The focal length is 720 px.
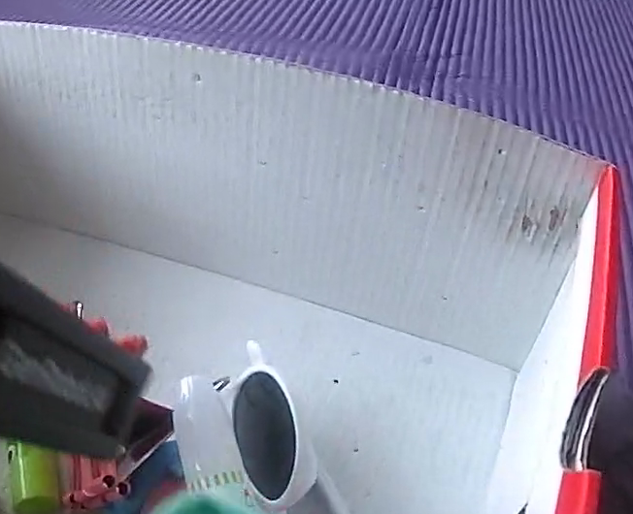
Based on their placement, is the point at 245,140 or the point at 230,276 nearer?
the point at 245,140

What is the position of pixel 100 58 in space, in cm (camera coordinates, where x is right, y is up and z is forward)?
(-7.6, 7.5, 25.1)

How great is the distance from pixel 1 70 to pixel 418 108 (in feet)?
0.537

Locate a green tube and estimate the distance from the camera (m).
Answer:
(32, 477), 0.207 m

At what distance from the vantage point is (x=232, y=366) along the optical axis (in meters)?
0.275

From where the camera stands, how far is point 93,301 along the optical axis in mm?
292

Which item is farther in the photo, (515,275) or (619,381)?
(619,381)

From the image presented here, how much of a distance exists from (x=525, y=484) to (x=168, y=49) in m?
0.180

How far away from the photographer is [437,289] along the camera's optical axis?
0.271 metres

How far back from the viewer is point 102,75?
0.840 feet

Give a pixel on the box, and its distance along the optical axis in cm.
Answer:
(260,157), 26.0 cm

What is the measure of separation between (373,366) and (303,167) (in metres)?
0.082

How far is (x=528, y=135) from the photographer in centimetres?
21.8

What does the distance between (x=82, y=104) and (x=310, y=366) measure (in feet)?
0.444

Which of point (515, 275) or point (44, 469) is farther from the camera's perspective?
point (515, 275)

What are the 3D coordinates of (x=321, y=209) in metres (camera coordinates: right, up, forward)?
(0.002, 0.017, 0.266)

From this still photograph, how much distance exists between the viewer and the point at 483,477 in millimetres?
248

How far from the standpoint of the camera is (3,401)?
7.9 centimetres

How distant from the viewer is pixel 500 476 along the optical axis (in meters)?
0.234
